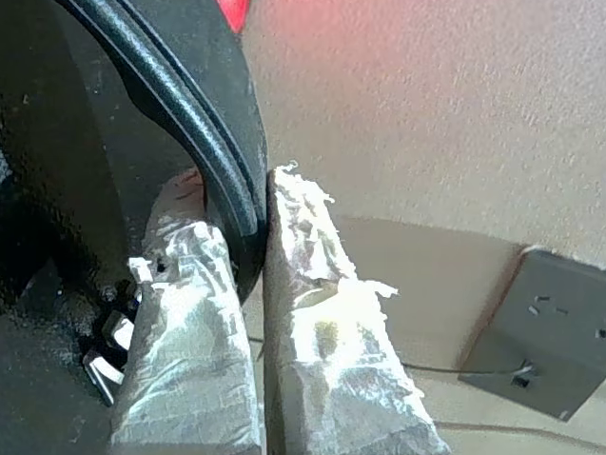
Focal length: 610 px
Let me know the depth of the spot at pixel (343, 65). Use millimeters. about 406 millimetres
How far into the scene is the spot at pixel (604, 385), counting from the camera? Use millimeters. about 526 millimetres
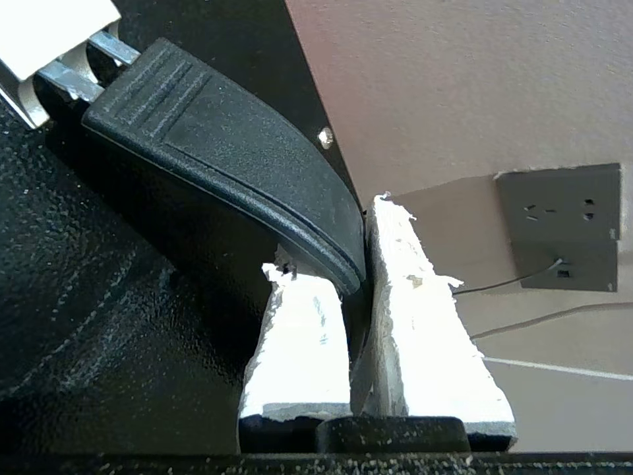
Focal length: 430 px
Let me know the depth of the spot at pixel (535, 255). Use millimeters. about 440 millimetres
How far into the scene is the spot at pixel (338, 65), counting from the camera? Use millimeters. about 346 millimetres
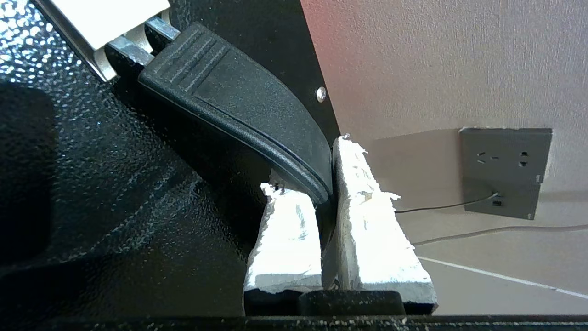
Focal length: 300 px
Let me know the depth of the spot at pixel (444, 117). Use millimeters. about 381 millimetres
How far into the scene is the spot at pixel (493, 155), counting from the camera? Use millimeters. about 383 millimetres
